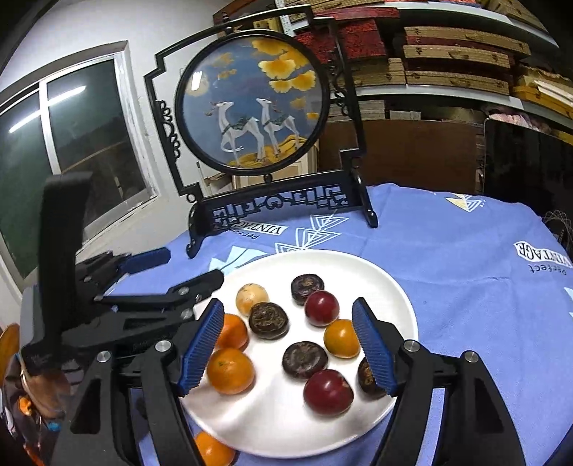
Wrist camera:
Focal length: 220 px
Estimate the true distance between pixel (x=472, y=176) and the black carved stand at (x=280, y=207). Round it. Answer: 36 in
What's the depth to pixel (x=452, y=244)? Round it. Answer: 11 in
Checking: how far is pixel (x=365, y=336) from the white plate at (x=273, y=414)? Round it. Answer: 5 in
